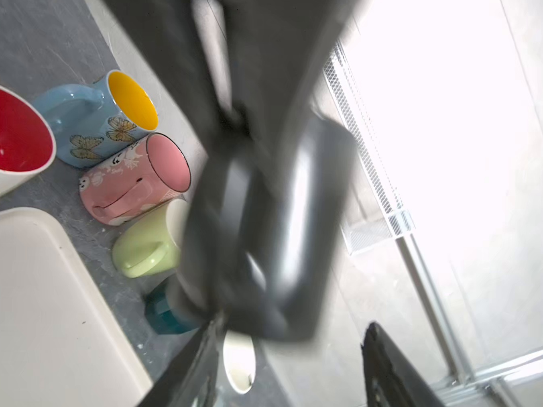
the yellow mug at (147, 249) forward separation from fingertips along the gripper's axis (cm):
19.4
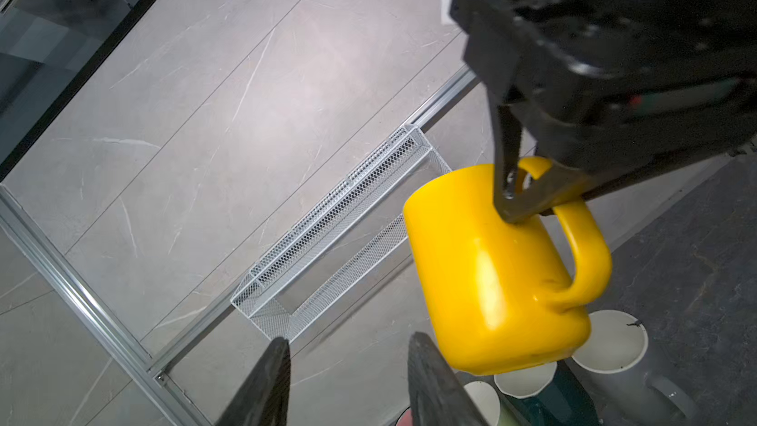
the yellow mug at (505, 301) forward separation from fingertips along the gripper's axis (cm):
4.0
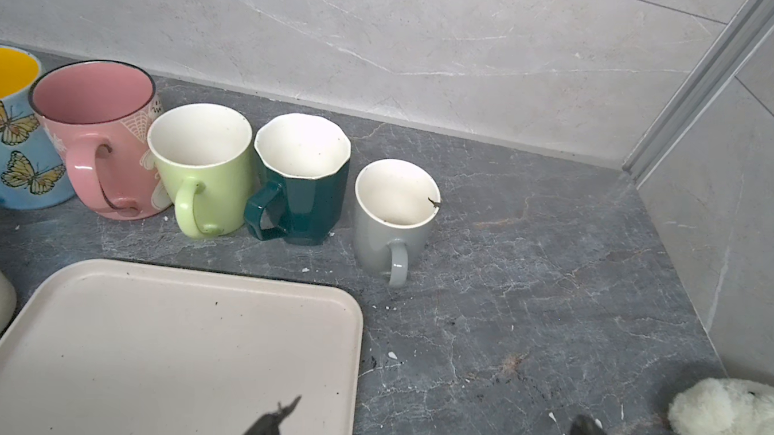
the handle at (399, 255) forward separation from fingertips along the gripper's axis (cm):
22.1
